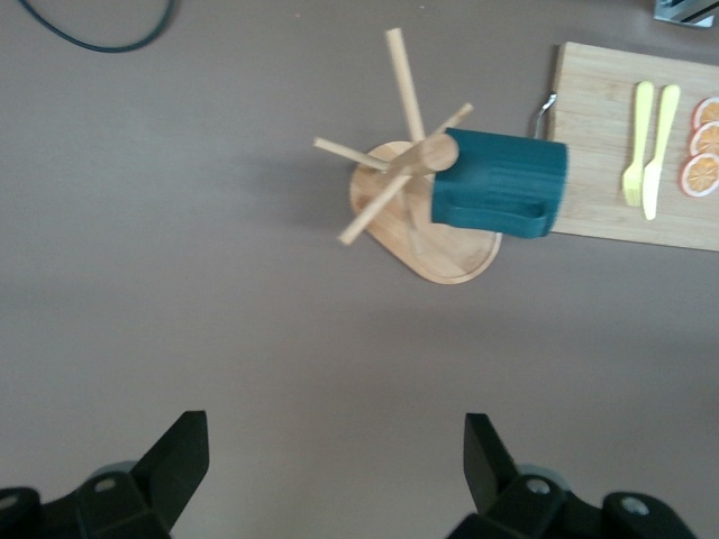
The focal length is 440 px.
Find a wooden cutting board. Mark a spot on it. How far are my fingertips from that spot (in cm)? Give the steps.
Where the fingertips would meet: pixel (335, 438), depth: about 16.4 cm
Wooden cutting board: pixel (595, 81), depth: about 55.9 cm
Forward = object depth - fingertip depth = 55.9 - 16.4 = 39.5 cm
Right of the fingertips: about 31.2 cm
Down from the fingertips: about -31.2 cm
Straight-line distance = sqrt(forward^2 + right^2 + down^2) = sqrt(39.5^2 + 31.2^2 + (-31.2)^2) = 59.2 cm
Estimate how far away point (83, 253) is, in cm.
55.1
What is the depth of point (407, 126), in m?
0.564
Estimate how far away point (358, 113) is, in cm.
55.6
